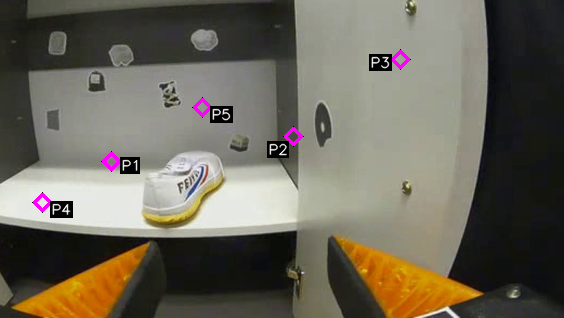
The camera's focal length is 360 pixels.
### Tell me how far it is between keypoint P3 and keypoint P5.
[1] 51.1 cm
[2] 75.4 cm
1

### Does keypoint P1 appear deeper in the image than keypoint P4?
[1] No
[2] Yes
2

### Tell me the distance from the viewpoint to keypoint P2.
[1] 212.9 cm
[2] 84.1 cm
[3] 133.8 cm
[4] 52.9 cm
4

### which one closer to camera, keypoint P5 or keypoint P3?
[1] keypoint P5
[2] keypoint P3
2

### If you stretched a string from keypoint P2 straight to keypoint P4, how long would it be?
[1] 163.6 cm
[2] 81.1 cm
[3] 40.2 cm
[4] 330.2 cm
3

